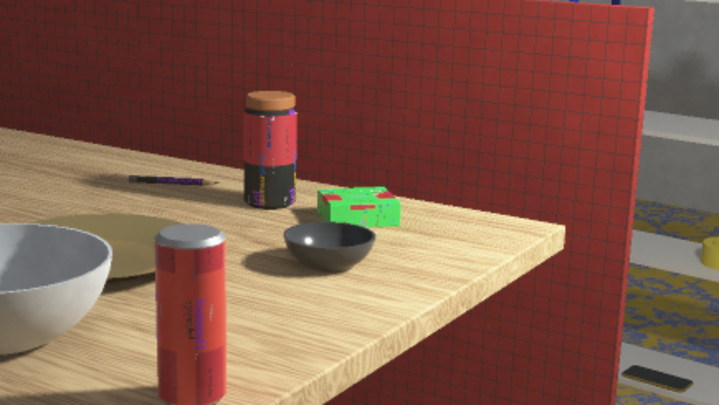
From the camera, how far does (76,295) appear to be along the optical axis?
37.53 inches

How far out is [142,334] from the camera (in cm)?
103.2

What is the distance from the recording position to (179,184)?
1538 mm

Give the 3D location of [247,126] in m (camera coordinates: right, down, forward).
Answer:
(-0.135, -0.091, 1.417)

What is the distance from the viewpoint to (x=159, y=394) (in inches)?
35.30

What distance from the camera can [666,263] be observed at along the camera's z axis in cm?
276.4

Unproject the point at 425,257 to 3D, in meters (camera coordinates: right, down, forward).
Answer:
(0.070, 0.058, 1.273)

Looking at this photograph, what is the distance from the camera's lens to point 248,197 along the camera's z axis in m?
1.437

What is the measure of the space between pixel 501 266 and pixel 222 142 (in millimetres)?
758

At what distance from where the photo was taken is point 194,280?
2.815ft

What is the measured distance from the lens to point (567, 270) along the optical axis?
5.381ft

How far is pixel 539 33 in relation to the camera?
1.589 m

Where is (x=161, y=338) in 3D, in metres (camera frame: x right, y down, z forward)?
(-0.149, 0.102, 0.880)
